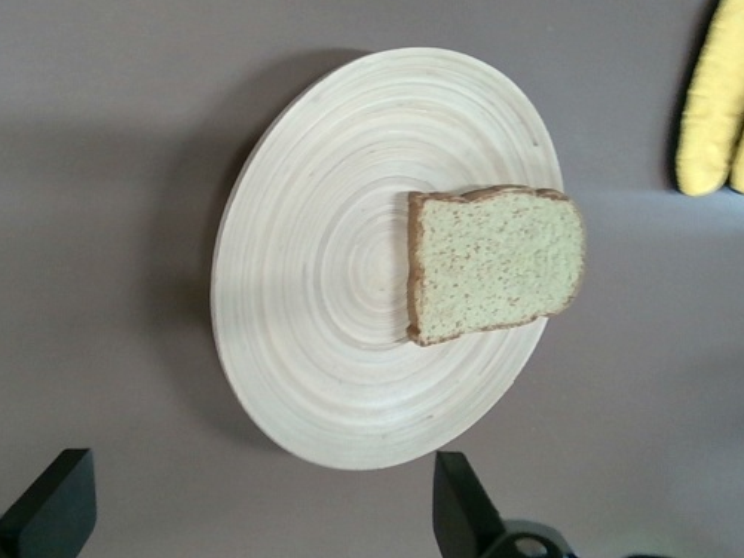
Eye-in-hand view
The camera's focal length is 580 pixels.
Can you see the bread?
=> yes
